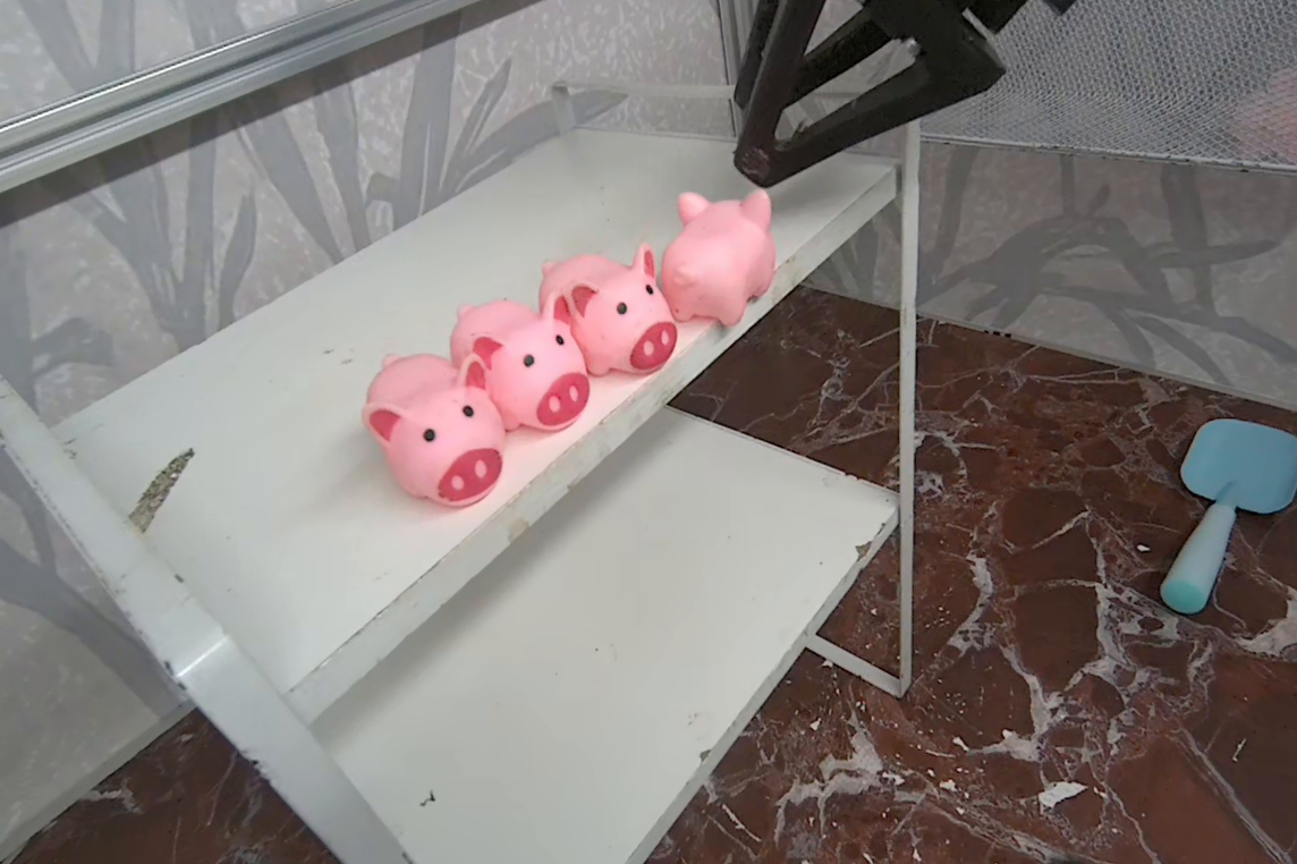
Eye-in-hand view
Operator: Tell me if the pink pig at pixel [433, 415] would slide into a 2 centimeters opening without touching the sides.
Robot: No
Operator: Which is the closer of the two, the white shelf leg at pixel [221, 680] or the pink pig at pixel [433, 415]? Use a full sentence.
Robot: Depth-wise, of the white shelf leg at pixel [221, 680] and the pink pig at pixel [433, 415], the nearer is the white shelf leg.
